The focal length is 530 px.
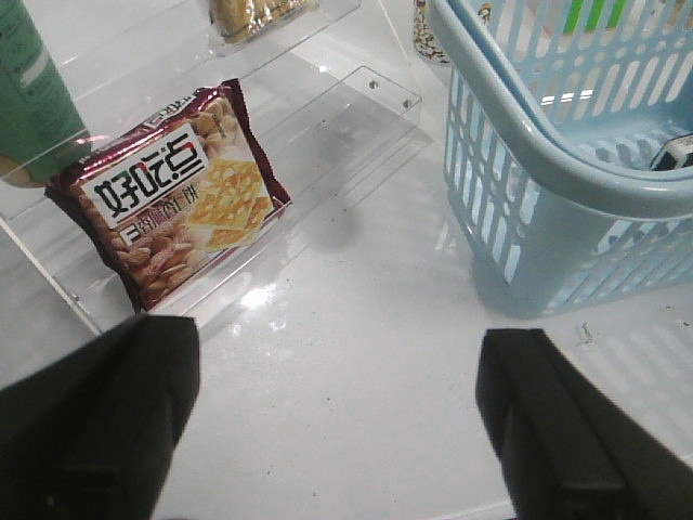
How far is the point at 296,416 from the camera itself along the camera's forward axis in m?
0.365

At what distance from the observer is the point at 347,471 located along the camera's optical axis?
34.4 centimetres

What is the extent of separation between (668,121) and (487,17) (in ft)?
0.807

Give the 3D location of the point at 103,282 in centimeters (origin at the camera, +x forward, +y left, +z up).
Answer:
(42.9, 19.6, -3.7)

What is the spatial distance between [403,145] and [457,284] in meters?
0.163

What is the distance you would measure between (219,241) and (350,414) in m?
0.162

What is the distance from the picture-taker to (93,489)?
69mm

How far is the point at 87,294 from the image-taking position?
42.3 cm

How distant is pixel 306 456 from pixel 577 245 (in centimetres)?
21.5

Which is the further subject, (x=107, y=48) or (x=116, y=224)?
(x=107, y=48)

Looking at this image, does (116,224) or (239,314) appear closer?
(116,224)

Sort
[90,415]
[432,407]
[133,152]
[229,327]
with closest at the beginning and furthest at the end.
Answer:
[90,415] < [133,152] < [432,407] < [229,327]

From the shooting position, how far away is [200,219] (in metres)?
0.389

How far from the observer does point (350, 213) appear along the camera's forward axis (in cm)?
47.0

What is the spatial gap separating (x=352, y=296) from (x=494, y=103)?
0.196 m

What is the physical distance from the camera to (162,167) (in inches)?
13.94

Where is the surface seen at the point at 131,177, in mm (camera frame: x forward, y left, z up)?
(342, 138, 38)

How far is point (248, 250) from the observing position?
1.459ft

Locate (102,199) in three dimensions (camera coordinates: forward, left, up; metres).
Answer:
(0.333, 0.153, 0.023)

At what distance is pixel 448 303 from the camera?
41.5cm

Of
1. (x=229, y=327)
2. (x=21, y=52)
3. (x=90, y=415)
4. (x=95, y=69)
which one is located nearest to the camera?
(x=90, y=415)

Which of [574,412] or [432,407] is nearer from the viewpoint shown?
[574,412]

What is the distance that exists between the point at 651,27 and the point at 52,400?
1.647ft
